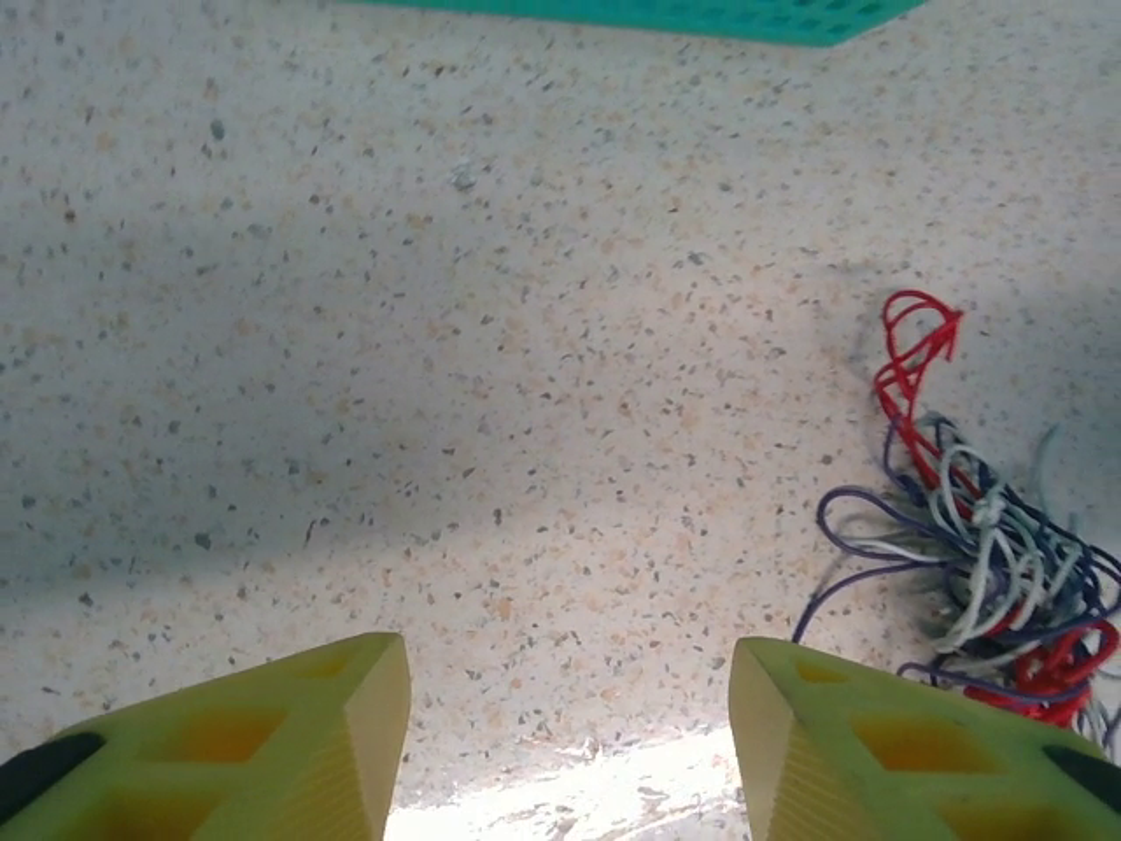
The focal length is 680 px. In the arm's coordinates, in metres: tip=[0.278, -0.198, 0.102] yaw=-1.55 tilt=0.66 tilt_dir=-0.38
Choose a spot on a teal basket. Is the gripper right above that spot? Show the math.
Teal basket: at (846, 25)
Spot straight below the gripper: (472, 590)
Error right in the picture ≈ 0.105 m
Error up in the picture ≈ 0.166 m
Picture right, in the arm's axes = (cos(yaw), sin(yaw)) = (cos(-1.55), sin(-1.55)) = (0.021, -1.000)
Picture up, in the arm's axes = (-sin(yaw), cos(yaw)) = (1.000, 0.021)
Move = error right × picture right + error up × picture up = 0.105 × (0.021, -1.000) + 0.166 × (1.000, 0.021) = (0.168, -0.102) m
New position = tip + move = (0.278, -0.198) + (0.168, -0.102) = (0.446, -0.300) m
Length of the move = √(0.168² + (-0.102)²) = 0.197 m
Lined up (within 0.02 m)? 0.197 ≥ 0.02, so no
